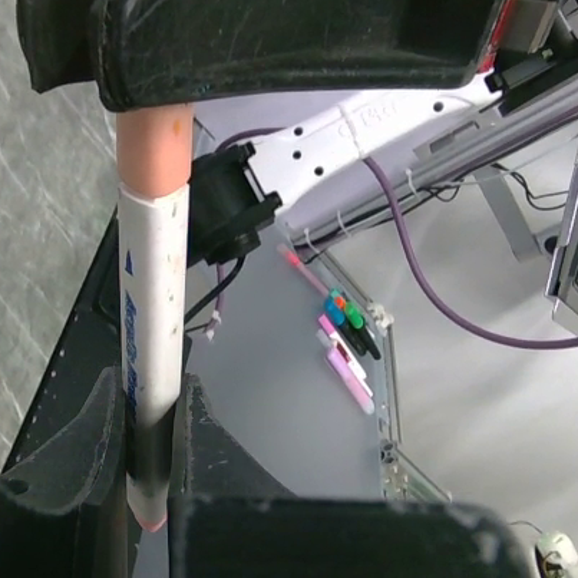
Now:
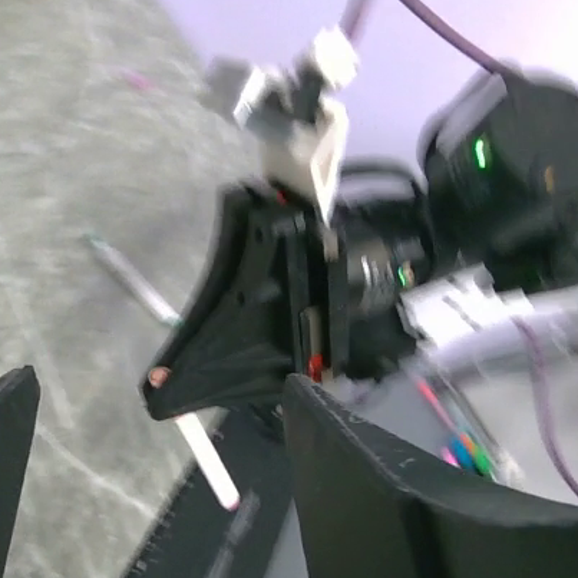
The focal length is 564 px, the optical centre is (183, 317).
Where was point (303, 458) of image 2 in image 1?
on the gripper
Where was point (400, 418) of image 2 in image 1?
[273, 291]
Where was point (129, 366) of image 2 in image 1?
out of view
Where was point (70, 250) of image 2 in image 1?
out of view
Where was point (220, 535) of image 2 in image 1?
hidden
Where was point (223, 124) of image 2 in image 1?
out of view
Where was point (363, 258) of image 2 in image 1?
hidden
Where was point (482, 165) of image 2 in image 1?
out of view
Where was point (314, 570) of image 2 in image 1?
on the gripper
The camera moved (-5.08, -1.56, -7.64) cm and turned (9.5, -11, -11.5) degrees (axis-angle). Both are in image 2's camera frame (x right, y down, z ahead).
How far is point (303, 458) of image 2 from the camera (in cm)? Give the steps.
Match in image 1: it moves with the camera, so can't triangulate
Depth: about 12.5 cm
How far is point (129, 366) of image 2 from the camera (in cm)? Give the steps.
Match in image 1: out of view, so can't triangulate
Depth: about 47.5 cm
